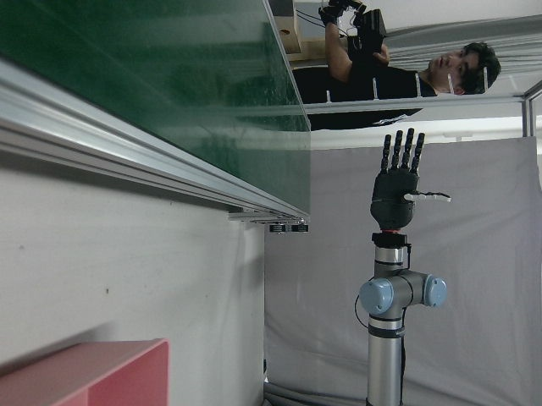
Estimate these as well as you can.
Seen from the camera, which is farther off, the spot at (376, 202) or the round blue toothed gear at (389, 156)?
I'd need a view that shows the round blue toothed gear, and this one doesn't.
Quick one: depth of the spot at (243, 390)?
The distance between the lens and the spot at (243, 390) is 116.6 cm.
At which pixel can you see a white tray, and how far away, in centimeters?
No white tray in view, so I can't say.
